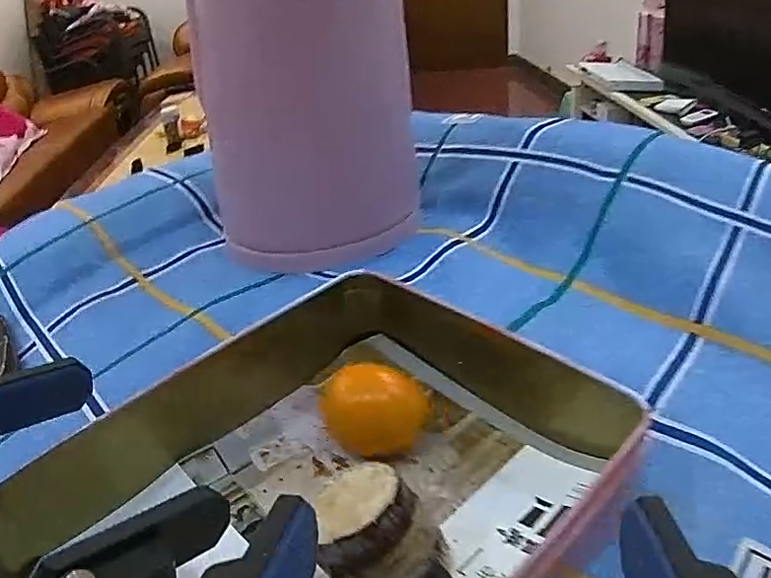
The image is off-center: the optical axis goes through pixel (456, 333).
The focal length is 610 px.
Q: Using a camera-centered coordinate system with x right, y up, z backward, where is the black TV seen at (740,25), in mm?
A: 843, 998, -1524
